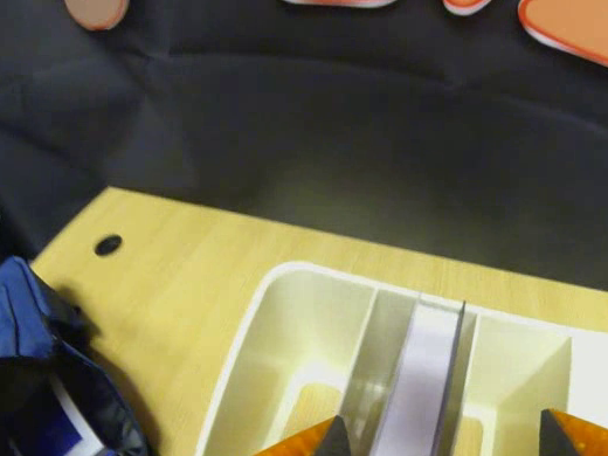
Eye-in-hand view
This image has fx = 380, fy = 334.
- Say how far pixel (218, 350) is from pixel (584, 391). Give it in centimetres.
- Around 40.1 centimetres, point to point.
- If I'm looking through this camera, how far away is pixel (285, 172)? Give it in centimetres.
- The camera is 50.2 centimetres from pixel (285, 172).
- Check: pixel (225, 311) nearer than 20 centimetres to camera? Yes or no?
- No
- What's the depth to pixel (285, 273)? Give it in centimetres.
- Maybe 29.9 centimetres.
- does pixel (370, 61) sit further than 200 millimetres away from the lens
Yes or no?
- Yes
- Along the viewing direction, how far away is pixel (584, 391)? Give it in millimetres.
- Its depth is about 191 millimetres.
